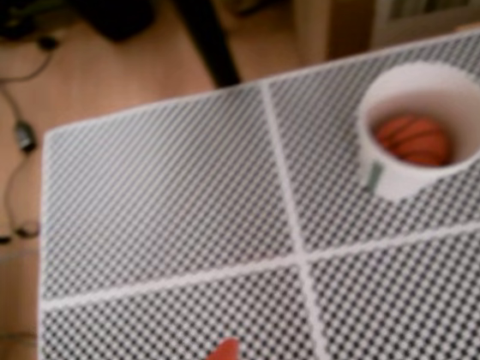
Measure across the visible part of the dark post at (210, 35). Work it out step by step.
True size ~ 3.1 cm
Endpoints: (194, 43), (222, 30)
Size in the image = sqrt((222 - 194)**2 + (43 - 30)**2) = 31 px
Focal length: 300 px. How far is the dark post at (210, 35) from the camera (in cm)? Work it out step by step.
Depth = focal length * true size / size in the image = 300 * 3.1 / 31 = 30.0 cm
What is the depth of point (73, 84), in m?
0.97
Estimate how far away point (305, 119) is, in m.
0.33
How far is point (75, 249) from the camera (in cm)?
31.6
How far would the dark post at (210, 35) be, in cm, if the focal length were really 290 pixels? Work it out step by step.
Depth = focal length * true size / size in the image = 290 * 3.1 / 31 = 29.0 cm
